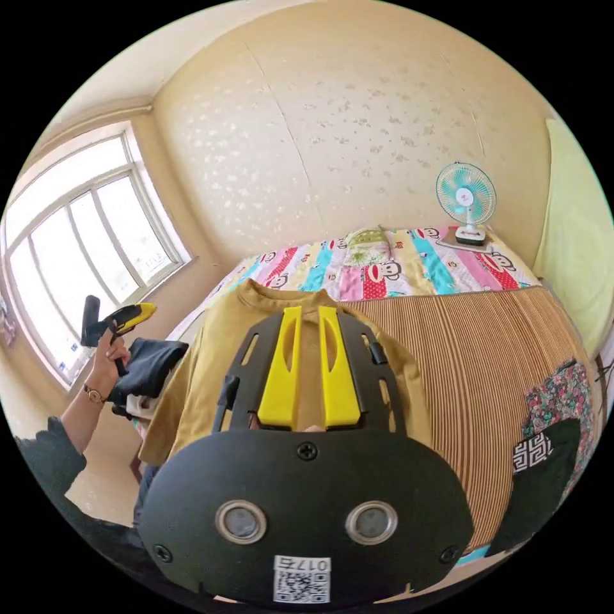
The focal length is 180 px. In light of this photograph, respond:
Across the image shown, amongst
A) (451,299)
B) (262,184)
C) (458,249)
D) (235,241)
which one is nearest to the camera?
(451,299)

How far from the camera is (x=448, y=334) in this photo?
20.01 inches

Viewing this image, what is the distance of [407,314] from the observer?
647mm

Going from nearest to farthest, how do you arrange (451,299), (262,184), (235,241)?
(451,299), (262,184), (235,241)

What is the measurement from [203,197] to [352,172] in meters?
1.556

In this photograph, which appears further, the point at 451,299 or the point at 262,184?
the point at 262,184

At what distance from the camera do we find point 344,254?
125.0 cm

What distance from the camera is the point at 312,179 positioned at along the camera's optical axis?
1.211 meters

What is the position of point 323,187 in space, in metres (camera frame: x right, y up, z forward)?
(0.137, 1.012, 1.236)

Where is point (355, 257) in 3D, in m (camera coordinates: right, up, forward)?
(0.328, 0.367, 1.119)

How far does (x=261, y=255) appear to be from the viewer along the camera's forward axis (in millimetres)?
1827

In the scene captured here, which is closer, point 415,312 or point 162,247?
point 415,312

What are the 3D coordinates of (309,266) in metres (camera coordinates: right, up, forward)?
(0.026, 0.333, 1.245)

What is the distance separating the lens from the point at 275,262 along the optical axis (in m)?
1.533

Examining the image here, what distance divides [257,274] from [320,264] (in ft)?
1.849

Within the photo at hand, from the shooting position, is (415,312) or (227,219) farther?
(227,219)

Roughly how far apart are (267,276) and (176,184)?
5.568ft

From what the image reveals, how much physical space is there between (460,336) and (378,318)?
12.74 inches

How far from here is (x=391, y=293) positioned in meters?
0.773

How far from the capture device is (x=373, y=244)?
110.9 cm

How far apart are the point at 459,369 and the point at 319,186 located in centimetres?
150.2

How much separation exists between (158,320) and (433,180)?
274.5 cm

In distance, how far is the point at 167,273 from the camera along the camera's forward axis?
1.635 meters
